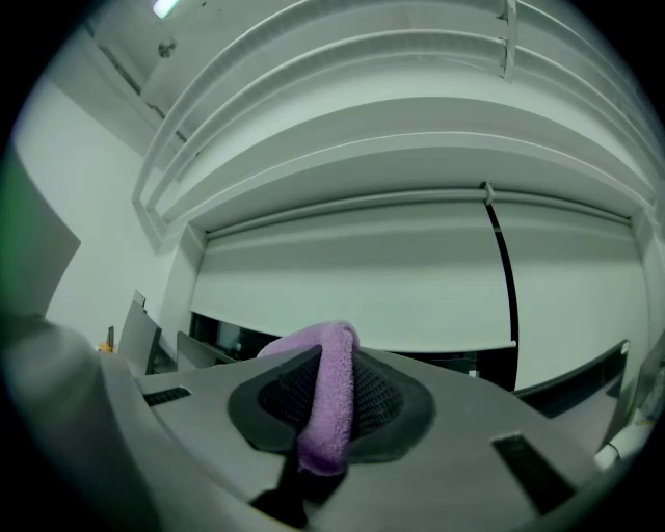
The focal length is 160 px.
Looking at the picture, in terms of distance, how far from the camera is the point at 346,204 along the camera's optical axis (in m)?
0.681

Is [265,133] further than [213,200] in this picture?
No

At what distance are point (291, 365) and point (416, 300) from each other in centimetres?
51.8

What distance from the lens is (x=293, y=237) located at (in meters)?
0.764

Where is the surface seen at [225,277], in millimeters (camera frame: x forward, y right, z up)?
(857, -666, -67)

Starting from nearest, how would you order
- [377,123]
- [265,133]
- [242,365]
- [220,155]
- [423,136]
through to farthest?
[242,365] < [423,136] < [377,123] < [265,133] < [220,155]

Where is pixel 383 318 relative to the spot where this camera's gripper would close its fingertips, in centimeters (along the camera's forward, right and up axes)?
(40.3, 17.7, -12.3)

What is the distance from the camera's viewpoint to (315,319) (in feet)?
1.918

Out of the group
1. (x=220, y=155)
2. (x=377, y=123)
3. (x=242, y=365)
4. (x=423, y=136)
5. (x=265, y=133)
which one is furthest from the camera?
(x=220, y=155)

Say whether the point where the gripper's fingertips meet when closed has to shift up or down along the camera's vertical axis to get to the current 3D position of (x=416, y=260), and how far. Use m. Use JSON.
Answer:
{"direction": "up", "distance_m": 0.078}

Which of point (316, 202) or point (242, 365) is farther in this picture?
point (316, 202)

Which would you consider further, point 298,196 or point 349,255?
point 298,196

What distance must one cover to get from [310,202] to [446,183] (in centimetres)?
62.9

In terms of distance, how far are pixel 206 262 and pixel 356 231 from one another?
1140mm

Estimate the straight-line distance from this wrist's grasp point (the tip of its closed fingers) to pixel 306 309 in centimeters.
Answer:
53.3

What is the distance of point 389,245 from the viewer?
23.17 inches

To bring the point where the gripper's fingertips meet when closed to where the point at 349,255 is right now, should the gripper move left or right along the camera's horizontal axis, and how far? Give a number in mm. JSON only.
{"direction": "right", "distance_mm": 70}

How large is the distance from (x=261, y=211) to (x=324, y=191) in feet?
1.348

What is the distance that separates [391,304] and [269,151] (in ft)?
3.003

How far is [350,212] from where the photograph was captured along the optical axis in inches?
27.53

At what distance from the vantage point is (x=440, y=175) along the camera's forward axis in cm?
50.4

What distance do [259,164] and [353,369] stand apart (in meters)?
1.007

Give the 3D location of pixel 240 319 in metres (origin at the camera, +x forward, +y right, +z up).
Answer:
(0.713, -0.478, -0.268)

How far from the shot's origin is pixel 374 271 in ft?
1.885

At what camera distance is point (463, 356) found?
39.0 cm

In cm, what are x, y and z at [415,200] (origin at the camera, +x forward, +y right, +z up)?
(59.4, 34.3, 28.4)

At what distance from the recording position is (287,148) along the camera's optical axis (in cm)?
65.6
